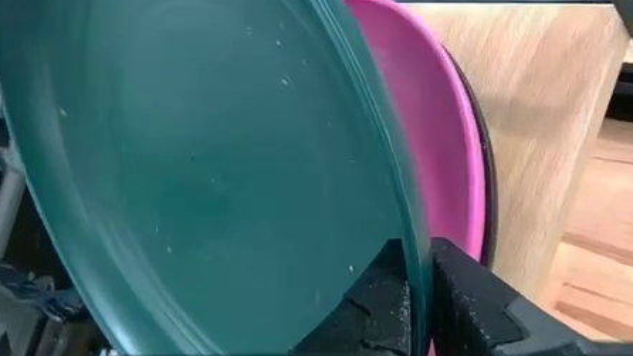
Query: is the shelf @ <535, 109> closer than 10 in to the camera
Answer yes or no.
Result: yes
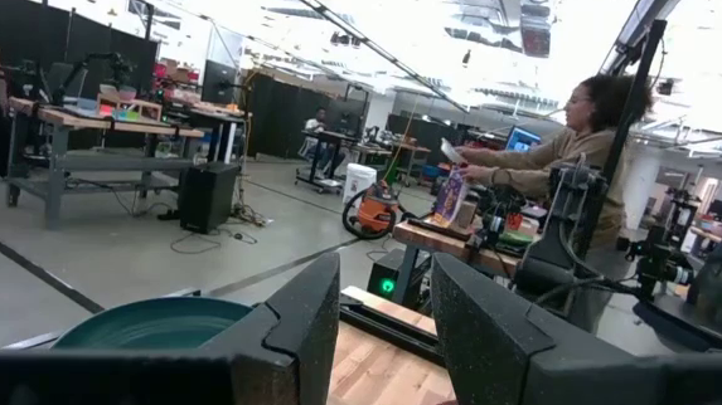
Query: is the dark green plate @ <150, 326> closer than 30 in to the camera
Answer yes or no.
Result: yes
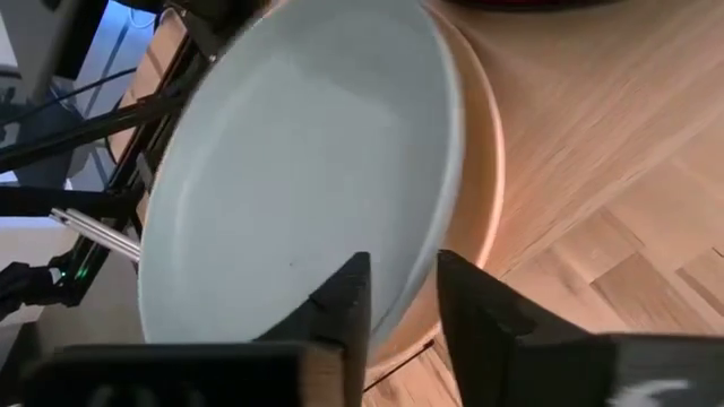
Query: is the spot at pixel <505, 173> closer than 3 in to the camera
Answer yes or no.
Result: no
